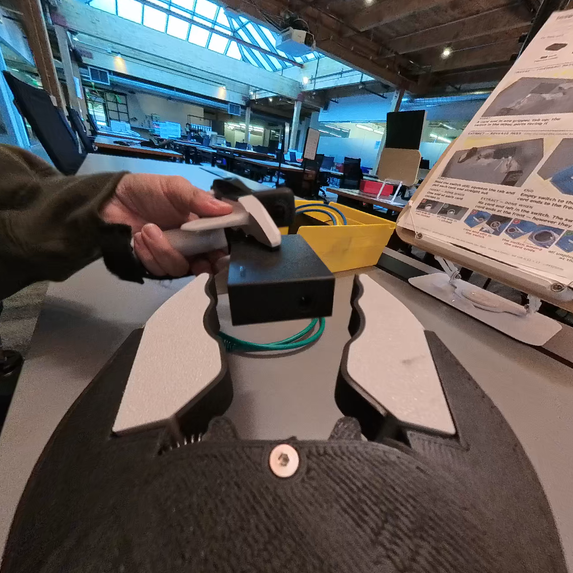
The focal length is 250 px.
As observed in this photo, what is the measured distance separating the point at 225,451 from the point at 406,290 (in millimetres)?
500

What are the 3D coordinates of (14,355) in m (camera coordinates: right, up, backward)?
(-0.796, -0.204, -0.711)

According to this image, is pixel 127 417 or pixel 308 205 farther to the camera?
pixel 308 205

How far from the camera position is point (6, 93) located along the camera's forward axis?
4050 millimetres

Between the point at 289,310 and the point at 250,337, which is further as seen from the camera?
the point at 250,337

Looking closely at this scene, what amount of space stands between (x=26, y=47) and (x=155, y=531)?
757.8 centimetres

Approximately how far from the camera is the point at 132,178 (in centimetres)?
20.5

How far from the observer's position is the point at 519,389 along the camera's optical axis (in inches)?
11.23

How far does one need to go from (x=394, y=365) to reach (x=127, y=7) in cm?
776.5

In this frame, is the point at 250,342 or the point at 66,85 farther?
the point at 66,85

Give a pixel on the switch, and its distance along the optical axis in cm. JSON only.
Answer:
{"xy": [280, 281], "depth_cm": 11.7}

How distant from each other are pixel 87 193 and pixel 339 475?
0.848 ft

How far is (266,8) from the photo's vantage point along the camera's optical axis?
14.177 ft

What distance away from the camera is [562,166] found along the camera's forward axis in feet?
1.144

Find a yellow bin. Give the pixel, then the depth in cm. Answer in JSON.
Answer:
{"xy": [339, 243], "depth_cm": 45.9}

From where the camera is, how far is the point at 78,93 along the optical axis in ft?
16.067

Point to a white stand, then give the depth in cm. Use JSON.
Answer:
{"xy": [485, 313], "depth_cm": 44.2}

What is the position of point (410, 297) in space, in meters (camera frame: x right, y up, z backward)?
(0.232, -0.021, -0.460)

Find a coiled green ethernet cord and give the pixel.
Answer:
(278, 345)

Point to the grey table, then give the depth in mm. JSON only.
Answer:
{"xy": [71, 329], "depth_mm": 257}

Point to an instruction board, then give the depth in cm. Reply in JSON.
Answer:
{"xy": [498, 185], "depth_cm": 39.4}

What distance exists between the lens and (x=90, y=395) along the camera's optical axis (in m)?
0.065

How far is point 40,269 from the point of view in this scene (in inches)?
8.19
